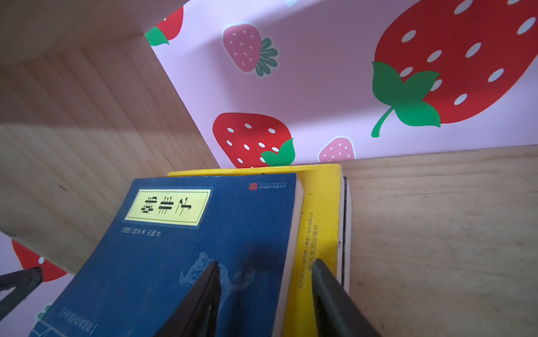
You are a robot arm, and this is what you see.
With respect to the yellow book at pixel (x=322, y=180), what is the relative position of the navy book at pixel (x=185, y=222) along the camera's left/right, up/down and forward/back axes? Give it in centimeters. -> left 10.5, down 3.0 and forward 0.0
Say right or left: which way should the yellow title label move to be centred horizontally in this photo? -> right
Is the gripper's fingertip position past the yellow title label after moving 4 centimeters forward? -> No
